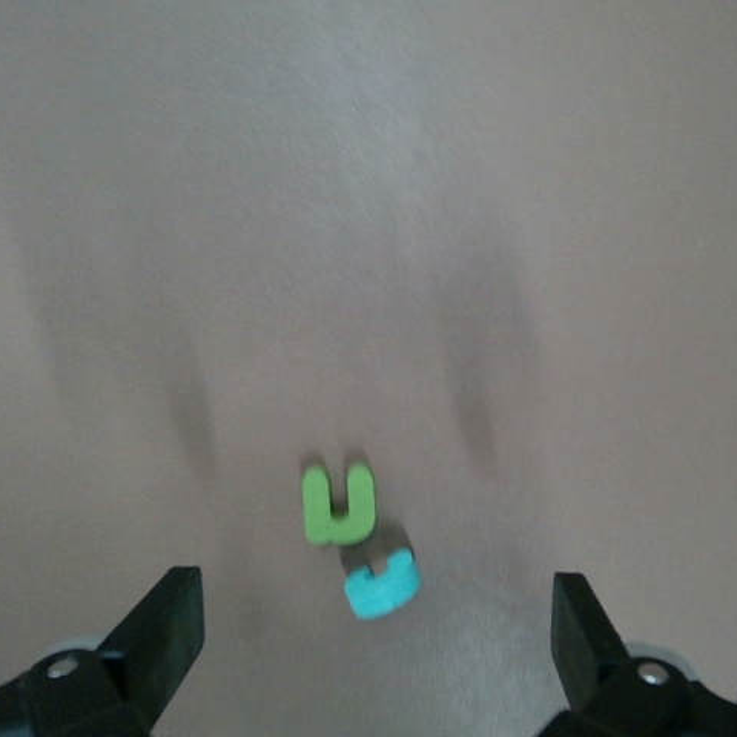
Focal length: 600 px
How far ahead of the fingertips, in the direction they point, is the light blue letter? ~0.019 meters.
